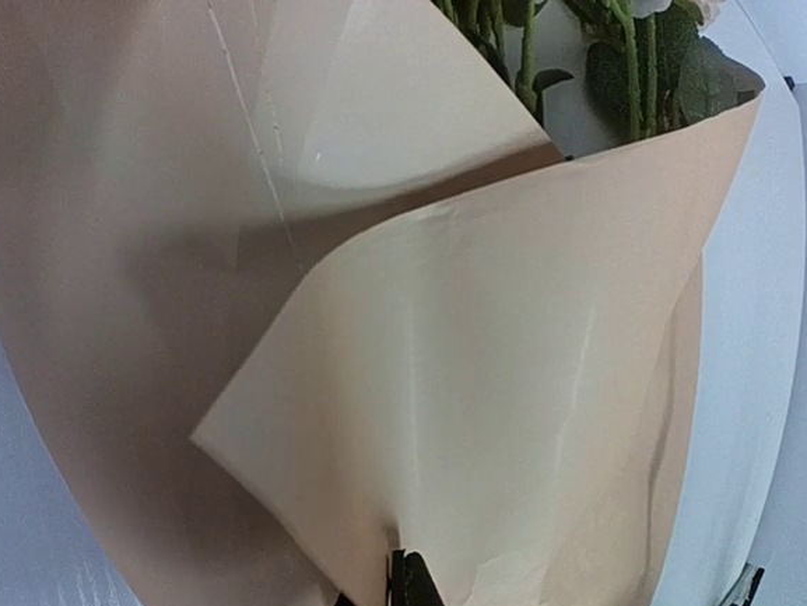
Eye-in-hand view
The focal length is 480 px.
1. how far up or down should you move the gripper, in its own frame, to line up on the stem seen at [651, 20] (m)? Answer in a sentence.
The TCP, moving up or down in the gripper's own frame to center on the stem seen at [651, 20], needs to go 0.135 metres up.
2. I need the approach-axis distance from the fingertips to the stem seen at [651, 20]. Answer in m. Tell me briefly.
Approximately 0.119 metres.
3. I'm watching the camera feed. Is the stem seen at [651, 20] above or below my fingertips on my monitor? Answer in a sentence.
In the shot, the stem seen at [651, 20] is above the fingertips.
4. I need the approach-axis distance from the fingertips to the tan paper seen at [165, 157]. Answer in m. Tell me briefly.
Approximately 0.026 metres.
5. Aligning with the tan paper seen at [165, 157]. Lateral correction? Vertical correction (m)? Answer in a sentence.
Move the gripper 0.045 metres to the left and 0.082 metres up.
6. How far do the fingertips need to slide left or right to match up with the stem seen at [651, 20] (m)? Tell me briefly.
Looks like 0.101 metres to the right.
